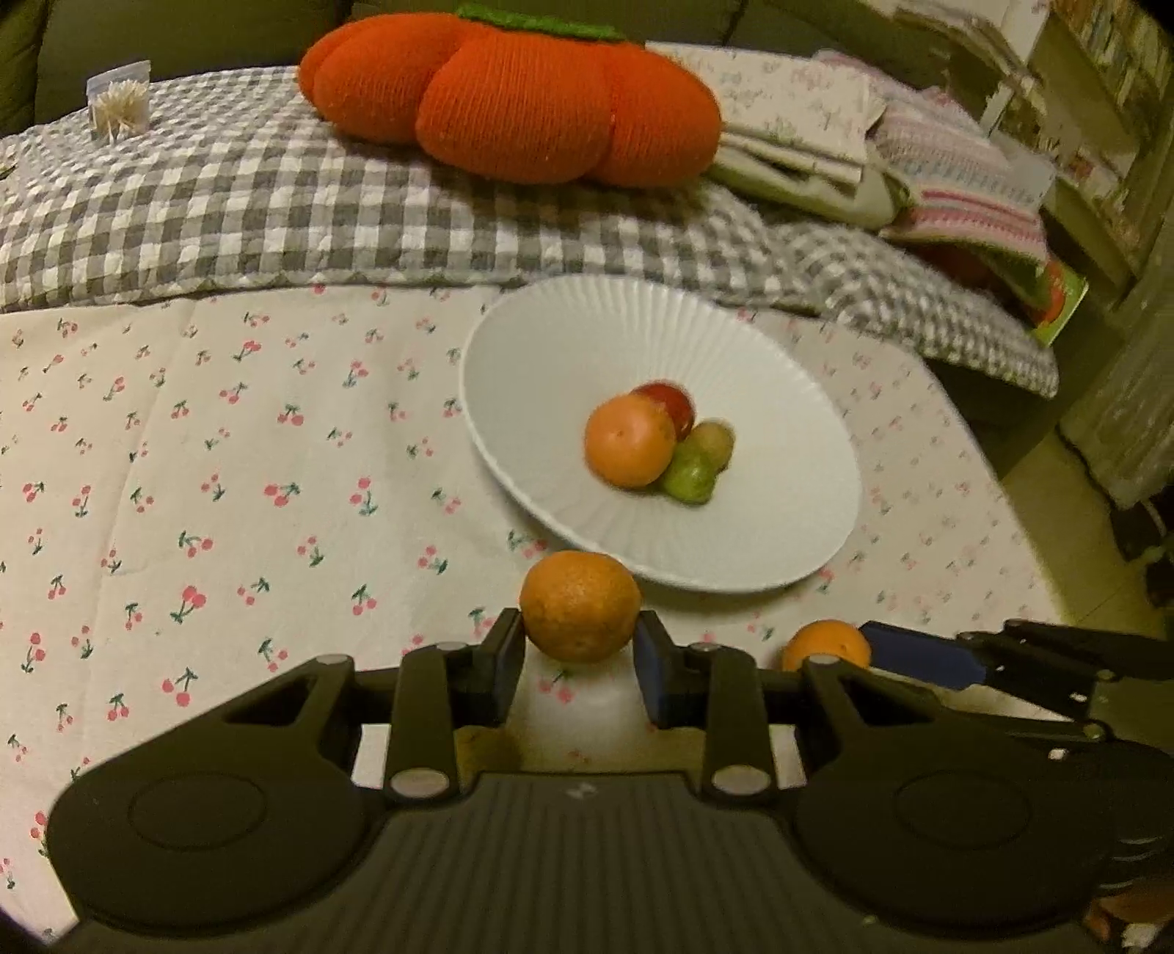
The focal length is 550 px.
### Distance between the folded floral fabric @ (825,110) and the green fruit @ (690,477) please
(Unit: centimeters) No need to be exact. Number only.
55

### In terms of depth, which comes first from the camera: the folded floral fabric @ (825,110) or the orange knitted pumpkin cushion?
orange knitted pumpkin cushion

